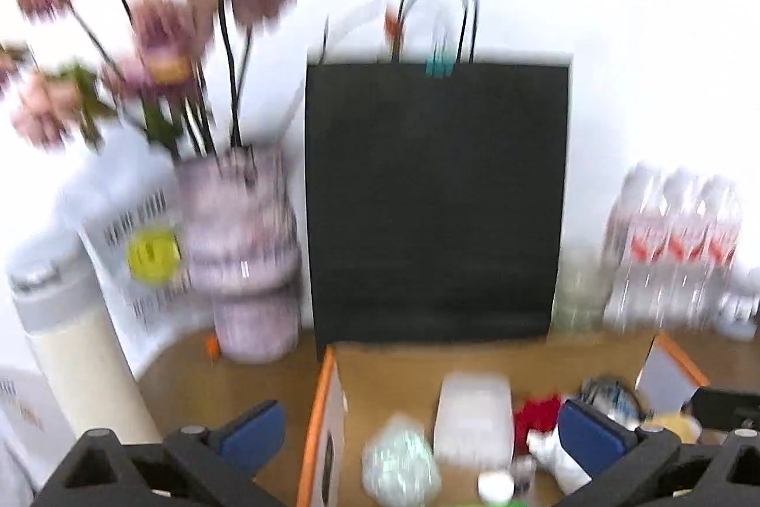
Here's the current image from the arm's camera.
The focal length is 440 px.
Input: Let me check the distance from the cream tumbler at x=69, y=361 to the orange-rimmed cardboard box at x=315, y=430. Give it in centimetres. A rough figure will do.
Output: 17 centimetres
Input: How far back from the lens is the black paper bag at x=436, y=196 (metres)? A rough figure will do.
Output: 0.40 metres
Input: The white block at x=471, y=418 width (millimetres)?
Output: 63 millimetres
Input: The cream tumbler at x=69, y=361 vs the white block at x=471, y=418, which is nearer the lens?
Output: The cream tumbler
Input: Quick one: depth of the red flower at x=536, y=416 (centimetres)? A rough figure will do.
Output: 33 centimetres
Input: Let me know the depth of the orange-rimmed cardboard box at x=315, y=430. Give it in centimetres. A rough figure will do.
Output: 29 centimetres
